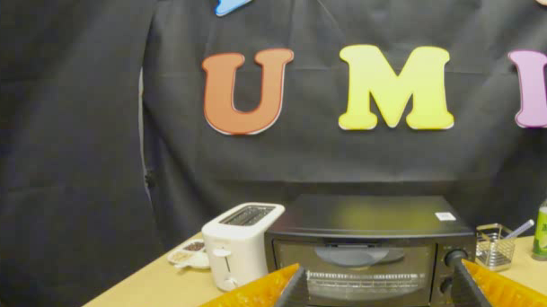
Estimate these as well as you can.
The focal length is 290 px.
Q1. Would you say point column 342, row 65 is behind point column 462, row 157, depth-wise, from the camera's view? (yes/no)
A1. Yes

Q2. Compare point column 436, row 191 with point column 323, row 57: which one is closer to the camera?
A2. point column 436, row 191

Q3. Estimate how far from the lens point column 273, row 163 is. (Unit: cm) Round it. Digits only.
A3. 88

Q4. Depth to point column 230, row 192, please. (Unit: cm) Round it. Digits only.
A4. 92

Q5. Distance between point column 230, row 192 and point column 462, row 157 please
(Unit: cm) Round it. Digits only.
A5. 71

Q6. quick q: point column 539, row 30 under 30 centimetres from the cam? (yes/no)
A6. No

